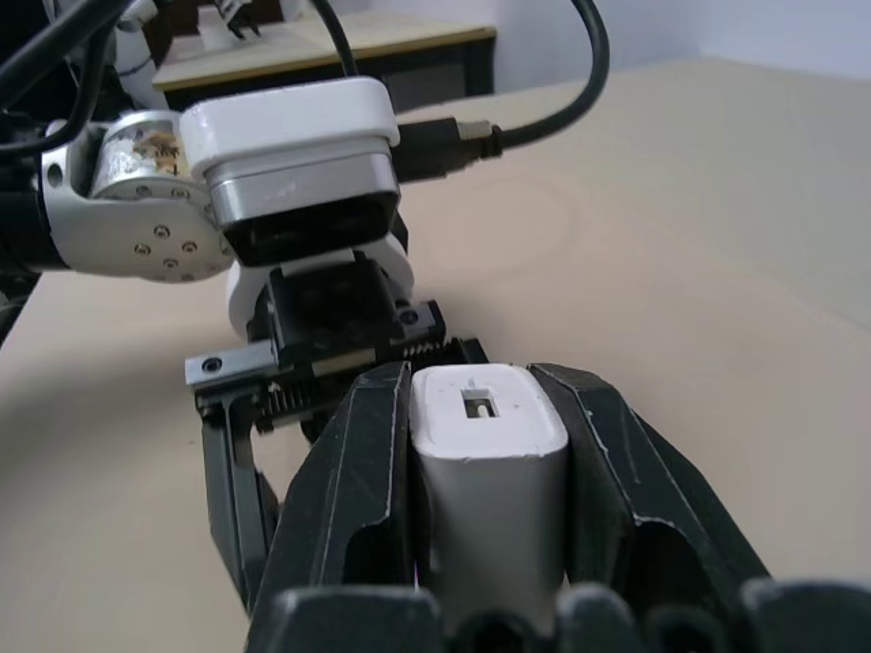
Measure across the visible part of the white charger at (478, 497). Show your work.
True size ≈ 1.8 cm
Edges: (427, 499), (564, 495)
Size in pixels = √((564 - 427)² + (499 - 495)²) = 137 px
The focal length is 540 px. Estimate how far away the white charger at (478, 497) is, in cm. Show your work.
Distance from the camera = focal length × true size / size in pixels = 540 × 1.8 / 137 = 7.1 cm
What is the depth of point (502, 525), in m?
0.07
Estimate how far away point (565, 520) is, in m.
0.07
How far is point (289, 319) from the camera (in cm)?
15.2
